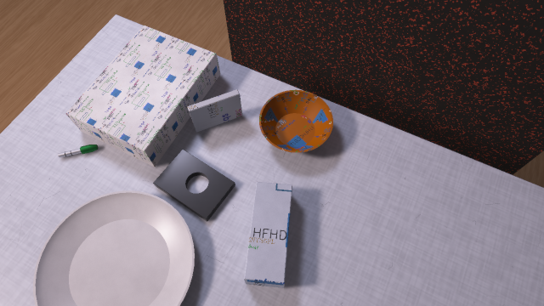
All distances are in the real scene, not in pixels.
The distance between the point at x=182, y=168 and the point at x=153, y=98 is 9.9 cm.
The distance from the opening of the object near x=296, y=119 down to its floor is 2.4 cm.
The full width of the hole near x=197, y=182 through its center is 2.9 cm.
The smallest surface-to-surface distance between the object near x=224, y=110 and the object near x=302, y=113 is 2.9 cm.
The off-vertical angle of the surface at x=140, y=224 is 88 deg.
